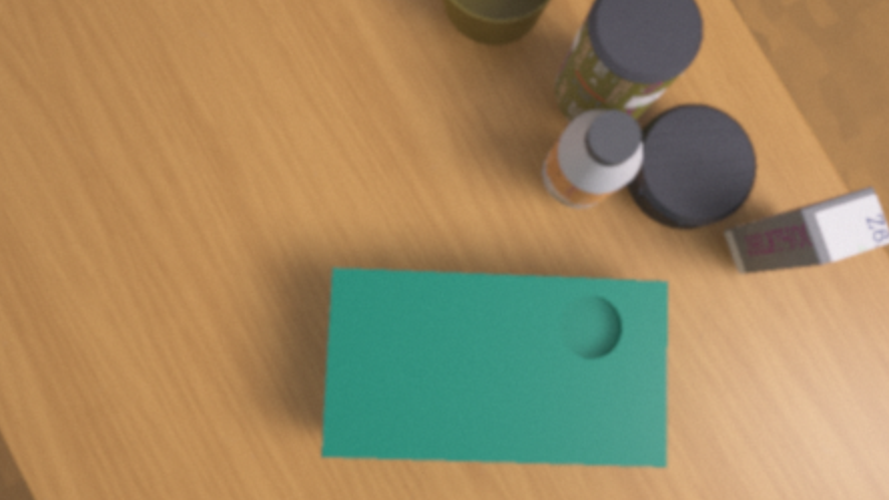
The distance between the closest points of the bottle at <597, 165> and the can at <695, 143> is 0.3 in.
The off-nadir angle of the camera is 5°.
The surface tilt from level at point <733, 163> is 0°.
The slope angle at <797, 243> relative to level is 90°.
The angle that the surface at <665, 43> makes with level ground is 0°.
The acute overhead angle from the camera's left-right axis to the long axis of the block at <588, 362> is 2°.
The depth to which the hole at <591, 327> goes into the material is 0.3 in.
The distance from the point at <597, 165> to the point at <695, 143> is 4.1 in.
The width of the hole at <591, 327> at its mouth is 1.5 in.
